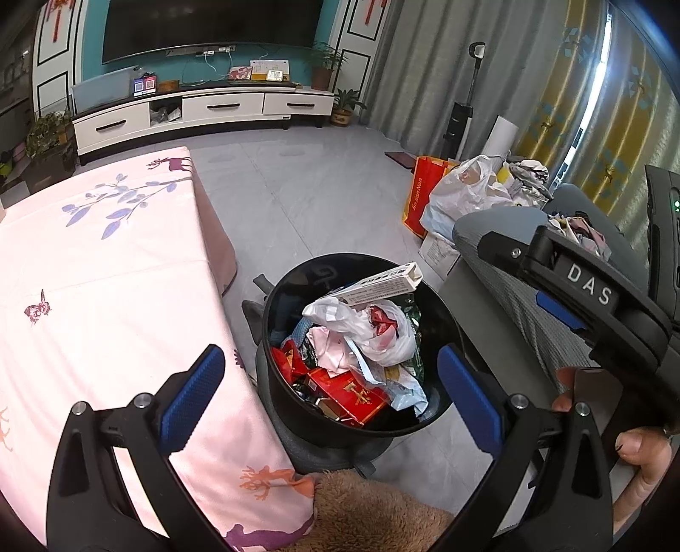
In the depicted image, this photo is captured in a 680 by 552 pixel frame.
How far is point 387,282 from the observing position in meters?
0.283

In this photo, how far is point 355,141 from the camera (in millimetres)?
1948

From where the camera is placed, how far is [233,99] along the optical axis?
1.454 metres

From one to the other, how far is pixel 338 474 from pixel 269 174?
1.352 metres

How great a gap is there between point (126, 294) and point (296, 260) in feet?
2.270

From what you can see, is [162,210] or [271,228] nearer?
[162,210]

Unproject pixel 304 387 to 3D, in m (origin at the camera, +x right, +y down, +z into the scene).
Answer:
(-0.032, 0.141, 0.300)

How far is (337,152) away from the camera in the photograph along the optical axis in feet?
5.533

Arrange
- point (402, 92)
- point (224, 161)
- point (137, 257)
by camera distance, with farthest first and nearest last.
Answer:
point (402, 92) → point (224, 161) → point (137, 257)

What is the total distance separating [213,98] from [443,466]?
2.224 meters

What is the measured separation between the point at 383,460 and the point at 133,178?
0.826 m

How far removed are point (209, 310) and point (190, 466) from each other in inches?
5.91

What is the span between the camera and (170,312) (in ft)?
0.735

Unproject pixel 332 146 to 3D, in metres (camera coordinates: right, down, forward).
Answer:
(0.018, -0.929, 1.759)

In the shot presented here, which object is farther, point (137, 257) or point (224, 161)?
point (224, 161)

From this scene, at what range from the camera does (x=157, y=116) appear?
4.106 feet

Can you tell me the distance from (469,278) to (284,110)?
5.985 feet

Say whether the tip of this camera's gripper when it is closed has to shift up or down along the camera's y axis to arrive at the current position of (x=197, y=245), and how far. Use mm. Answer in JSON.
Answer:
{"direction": "up", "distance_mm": 69}

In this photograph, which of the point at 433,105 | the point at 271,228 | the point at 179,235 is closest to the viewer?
the point at 179,235

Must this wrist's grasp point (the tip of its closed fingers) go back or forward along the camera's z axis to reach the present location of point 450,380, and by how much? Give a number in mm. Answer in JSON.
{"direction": "back", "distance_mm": 38}

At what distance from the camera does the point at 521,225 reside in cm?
61.3

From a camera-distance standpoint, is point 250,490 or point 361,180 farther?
point 361,180

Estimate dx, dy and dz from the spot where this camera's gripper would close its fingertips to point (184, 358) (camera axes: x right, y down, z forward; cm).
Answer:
(-13.0, 4.1, 6.8)

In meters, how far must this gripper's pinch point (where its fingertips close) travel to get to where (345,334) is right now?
0.148

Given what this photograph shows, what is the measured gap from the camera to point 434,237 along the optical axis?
0.962 m

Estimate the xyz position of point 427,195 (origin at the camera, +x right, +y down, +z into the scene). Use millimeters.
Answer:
(421, -336, 1043)

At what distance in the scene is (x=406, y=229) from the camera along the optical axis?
3.897 feet
